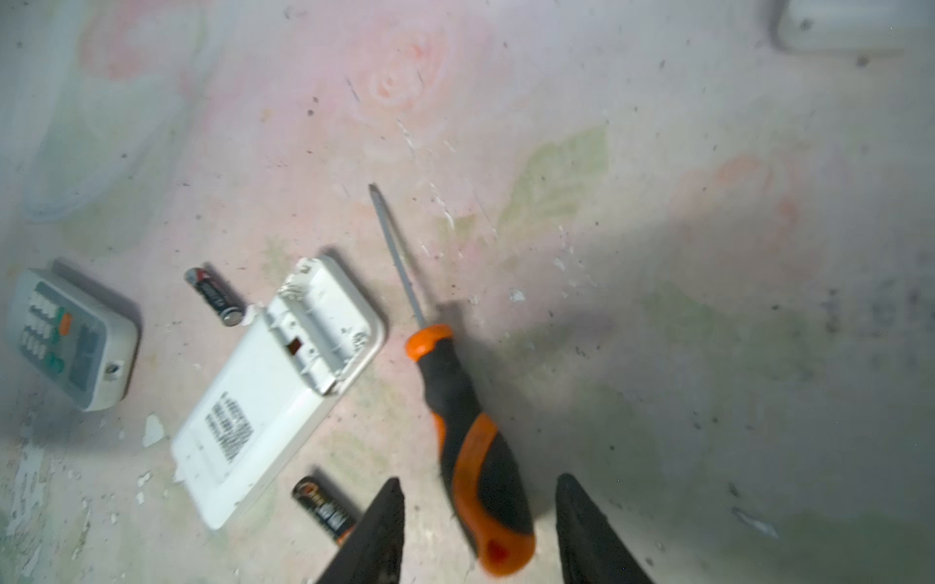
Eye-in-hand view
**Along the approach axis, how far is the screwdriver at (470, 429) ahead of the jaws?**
Around 0.021 m.

